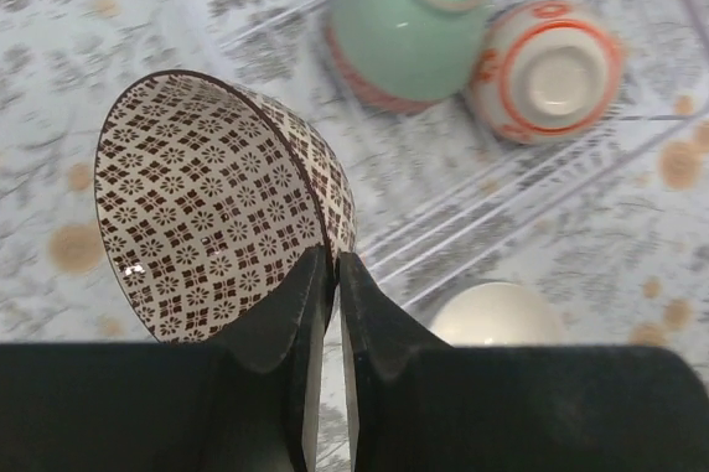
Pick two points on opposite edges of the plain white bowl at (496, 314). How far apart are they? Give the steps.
Actual size ~ 9.0 cm
Edges: (438, 313), (555, 313)
Size in pixels = 555 - 438 = 117 px
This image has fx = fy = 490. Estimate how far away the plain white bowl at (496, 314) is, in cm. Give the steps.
Distance = focal length * actual size / size in pixels = 490 * 9.0 / 117 = 37.7 cm
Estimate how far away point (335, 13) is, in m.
0.342
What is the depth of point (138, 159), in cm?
18.9
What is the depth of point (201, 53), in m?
0.384
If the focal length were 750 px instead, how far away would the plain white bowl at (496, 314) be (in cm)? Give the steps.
Distance = focal length * actual size / size in pixels = 750 * 9.0 / 117 = 57.7 cm
